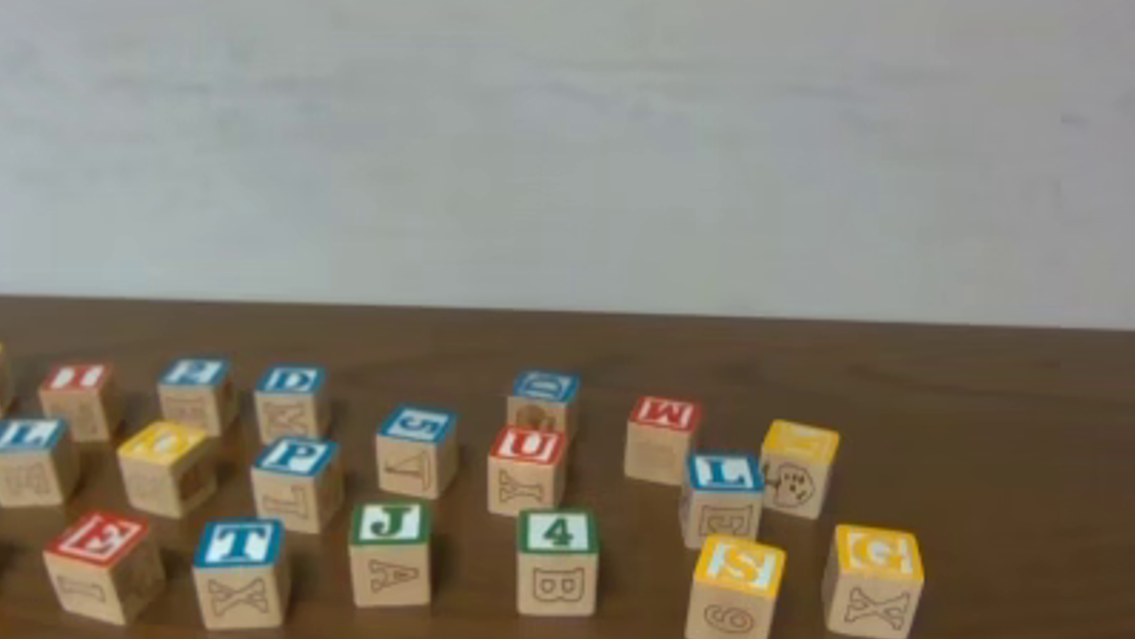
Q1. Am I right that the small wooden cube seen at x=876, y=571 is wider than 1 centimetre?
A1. Yes

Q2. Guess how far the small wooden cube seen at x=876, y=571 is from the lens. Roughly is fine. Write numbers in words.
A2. Thirty-four centimetres

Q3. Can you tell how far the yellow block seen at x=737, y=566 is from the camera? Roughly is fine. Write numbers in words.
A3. Thirty-four centimetres

